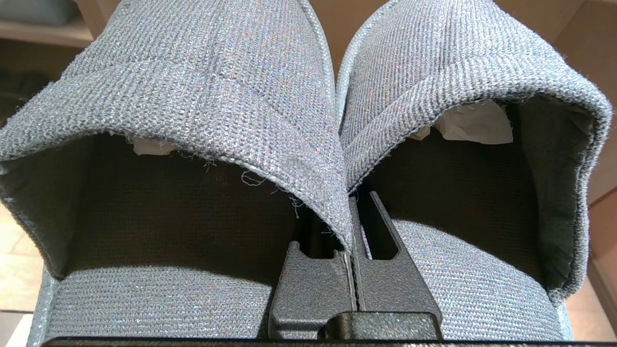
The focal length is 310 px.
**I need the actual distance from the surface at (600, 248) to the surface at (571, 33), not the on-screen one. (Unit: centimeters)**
63.1

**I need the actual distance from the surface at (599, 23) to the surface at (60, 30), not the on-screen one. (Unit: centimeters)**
129.2

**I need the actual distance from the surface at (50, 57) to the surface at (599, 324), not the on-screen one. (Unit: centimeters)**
176.2

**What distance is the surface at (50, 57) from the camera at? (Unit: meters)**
1.032

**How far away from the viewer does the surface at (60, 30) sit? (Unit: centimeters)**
56.8

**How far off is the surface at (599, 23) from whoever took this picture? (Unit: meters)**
0.849

